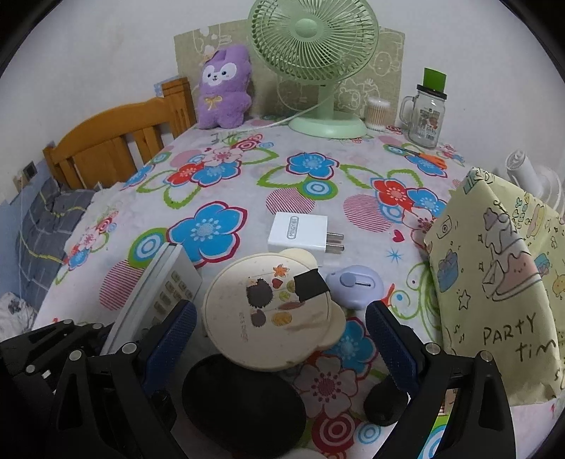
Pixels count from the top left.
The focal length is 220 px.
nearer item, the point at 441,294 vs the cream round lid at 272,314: cream round lid at 272,314
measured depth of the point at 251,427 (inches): 3.3
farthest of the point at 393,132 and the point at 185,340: point at 393,132
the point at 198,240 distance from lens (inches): 8.0
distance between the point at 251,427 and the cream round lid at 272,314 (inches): 2.7
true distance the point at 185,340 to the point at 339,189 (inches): 9.1
